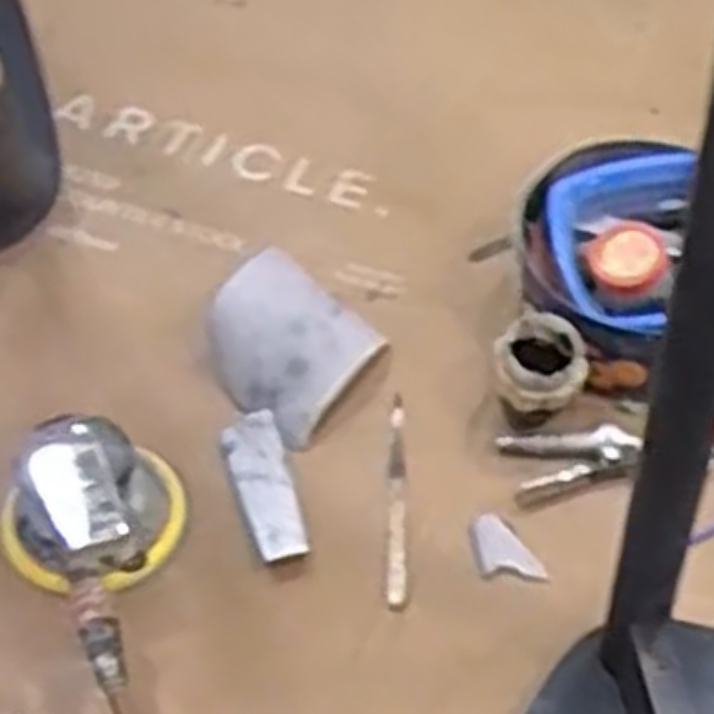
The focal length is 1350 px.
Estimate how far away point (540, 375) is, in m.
0.923
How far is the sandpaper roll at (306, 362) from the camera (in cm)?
97.4
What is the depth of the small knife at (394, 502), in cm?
93.8
